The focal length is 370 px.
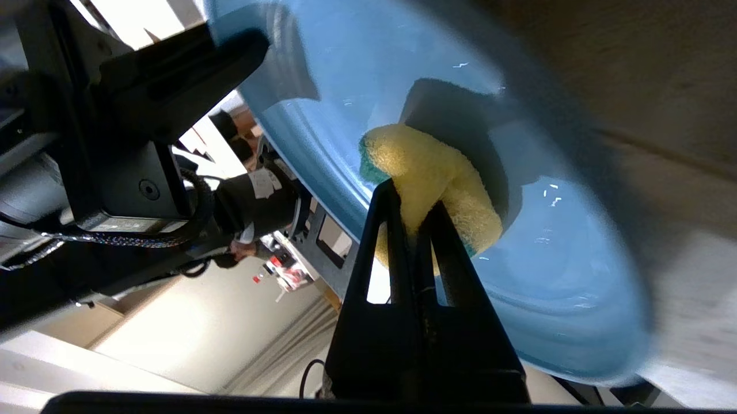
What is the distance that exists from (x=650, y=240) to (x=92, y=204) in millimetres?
191

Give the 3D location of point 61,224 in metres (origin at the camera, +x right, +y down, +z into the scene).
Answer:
(-0.151, 0.007, 0.178)

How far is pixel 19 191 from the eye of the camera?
162 mm

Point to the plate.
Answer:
(564, 253)

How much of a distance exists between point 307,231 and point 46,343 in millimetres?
3587

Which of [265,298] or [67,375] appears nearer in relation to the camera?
[67,375]

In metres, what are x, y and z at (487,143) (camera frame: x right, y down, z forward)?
(0.038, -0.022, 0.122)

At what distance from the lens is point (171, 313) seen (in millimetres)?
3502

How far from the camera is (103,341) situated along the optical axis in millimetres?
3205

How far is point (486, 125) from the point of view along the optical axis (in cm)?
11.6

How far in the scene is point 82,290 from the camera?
1.072 feet

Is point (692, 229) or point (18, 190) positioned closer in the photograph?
point (692, 229)

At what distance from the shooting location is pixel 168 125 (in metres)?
0.170

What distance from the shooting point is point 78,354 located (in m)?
3.086

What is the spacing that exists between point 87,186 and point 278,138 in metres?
0.092

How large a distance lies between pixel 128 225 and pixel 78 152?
0.034 m

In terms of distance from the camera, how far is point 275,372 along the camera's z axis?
441.0cm

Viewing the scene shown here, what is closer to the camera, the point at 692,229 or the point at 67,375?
the point at 692,229
